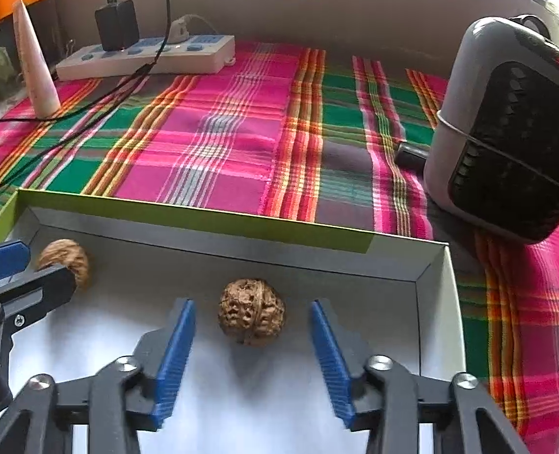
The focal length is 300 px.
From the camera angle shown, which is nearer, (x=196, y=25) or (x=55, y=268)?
(x=55, y=268)

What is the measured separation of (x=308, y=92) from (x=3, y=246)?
0.277 metres

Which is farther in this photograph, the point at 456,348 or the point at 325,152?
the point at 325,152

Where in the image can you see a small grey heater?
[517,130]

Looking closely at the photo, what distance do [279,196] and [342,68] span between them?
23.6cm

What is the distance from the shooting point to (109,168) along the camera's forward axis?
191 mm

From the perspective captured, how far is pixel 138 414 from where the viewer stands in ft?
0.194

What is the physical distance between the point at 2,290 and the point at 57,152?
18.1 cm

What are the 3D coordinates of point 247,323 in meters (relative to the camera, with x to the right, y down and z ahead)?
(-0.012, 0.037, 0.111)

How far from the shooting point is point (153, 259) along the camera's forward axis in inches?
5.79

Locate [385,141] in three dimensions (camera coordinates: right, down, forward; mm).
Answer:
(88, -69, 231)

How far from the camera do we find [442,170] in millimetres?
160

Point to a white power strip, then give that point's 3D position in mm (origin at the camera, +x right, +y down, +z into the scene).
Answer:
[149, 57], at (-143, -195, 282)

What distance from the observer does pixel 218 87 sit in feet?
0.886

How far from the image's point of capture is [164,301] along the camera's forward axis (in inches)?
5.30

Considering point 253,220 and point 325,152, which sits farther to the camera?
point 325,152

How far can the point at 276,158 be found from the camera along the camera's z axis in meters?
0.204

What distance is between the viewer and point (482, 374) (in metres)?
0.119

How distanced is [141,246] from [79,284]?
0.041 meters
